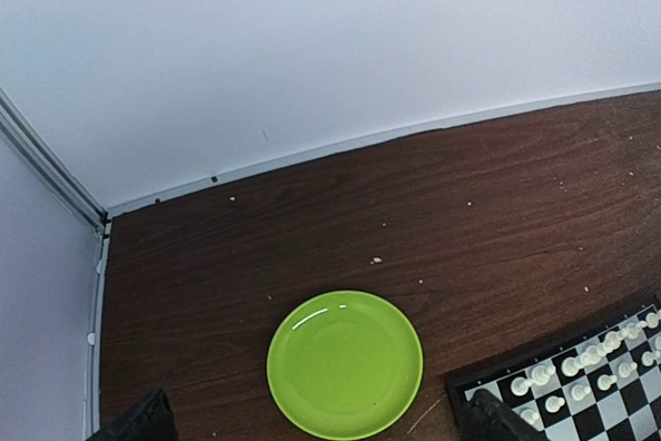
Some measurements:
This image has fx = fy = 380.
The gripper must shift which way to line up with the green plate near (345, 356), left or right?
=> right
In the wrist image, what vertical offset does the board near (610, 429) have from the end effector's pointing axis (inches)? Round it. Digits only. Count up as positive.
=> -8
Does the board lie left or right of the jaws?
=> right
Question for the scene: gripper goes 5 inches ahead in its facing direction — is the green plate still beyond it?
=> Yes
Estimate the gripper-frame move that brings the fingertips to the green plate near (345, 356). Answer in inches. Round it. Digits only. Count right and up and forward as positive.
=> (1, -7, 8)
